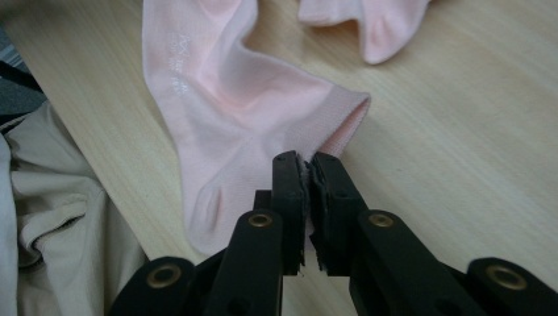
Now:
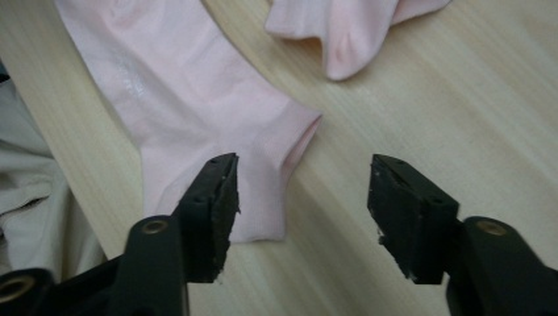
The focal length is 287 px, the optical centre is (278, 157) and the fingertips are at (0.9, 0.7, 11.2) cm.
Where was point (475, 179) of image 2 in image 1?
[541, 149]
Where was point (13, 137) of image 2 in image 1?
[46, 160]
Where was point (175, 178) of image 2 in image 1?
[209, 179]
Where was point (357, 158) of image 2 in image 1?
[405, 140]
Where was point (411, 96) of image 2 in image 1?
[456, 72]
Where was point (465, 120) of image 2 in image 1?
[519, 89]
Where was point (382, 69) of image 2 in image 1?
[419, 48]
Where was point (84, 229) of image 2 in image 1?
[122, 245]
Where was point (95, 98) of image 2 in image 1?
[130, 106]
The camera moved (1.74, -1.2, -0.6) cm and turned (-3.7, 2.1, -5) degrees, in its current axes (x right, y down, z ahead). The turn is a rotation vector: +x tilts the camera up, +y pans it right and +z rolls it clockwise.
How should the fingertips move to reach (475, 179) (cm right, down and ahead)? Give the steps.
In image 1: (541, 149)
Lens distortion: small
Corrected for the turn = (541, 149) rotated by (3.7, -2.1, 5) degrees = (523, 153)
Shift in x = 523 - 475 = 48 px
Pixels from centre = 523 - 278 = 245 px
Depth = (focal length · move right - pixels from centre · move ahead) / shift = (287 · 1.74 - 245 · (-0.6)) / 48 = (499.38 - (-147)) / 48 = 646.38 / 48 = 13.5 cm
Right of the camera = (x - centre x) · depth / focal length = (475 - 278) · 13.5 / 287 = 9.3 cm
Down from the camera = (y - centre y) · depth / focal length = (179 - 157) · 13.5 / 287 = 1.0 cm
Offset = (right, down, depth) - fingertips = (9.3, 1.0, 13.5) - (0.9, 0.7, 11.2) = (8.4, 0.3, 2.3) cm
If I closed now, would that point be between the fingertips? no
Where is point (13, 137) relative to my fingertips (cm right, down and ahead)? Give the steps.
In image 1: (46, 160)
Lens distortion: small
Corrected for the turn = (46, 160) rotated by (3.7, -2.1, 5) degrees = (29, 120)
Shift in y = 120 - 137 = -17 px
Pixels from centre = 120 - 157 = -37 px
Depth = (focal length · move down - pixels from centre · move ahead) / shift = (287 · (-1.2) - (-37) · (-0.6)) / (-17) = (-344.4 - 22.2) / (-17) = -366.6 / (-17) = 21.6 cm
Right of the camera = (x - centre x) · depth / focal length = (13 - 278) · 21.6 / 287 = -19.9 cm
Down from the camera = (y - centre y) · depth / focal length = (137 - 157) · 21.6 / 287 = -1.5 cm
Offset = (right, down, depth) - fingertips = (-19.9, -1.5, 21.6) - (0.9, 0.7, 11.2) = (-20.8, -2.2, 10.4) cm
If I closed now, would that point be between the fingertips? no
